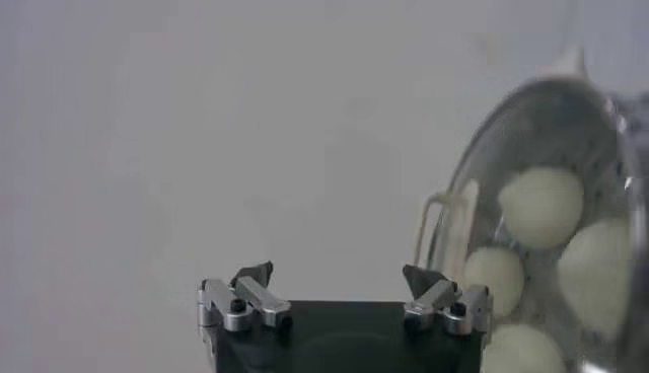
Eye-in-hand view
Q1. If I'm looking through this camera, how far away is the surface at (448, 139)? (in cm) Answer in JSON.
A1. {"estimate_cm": 58.4}

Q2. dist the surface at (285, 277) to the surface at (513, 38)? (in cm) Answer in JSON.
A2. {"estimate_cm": 59.3}

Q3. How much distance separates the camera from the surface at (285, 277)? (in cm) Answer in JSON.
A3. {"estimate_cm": 60.6}

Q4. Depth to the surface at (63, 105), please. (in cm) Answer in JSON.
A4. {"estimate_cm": 59.1}

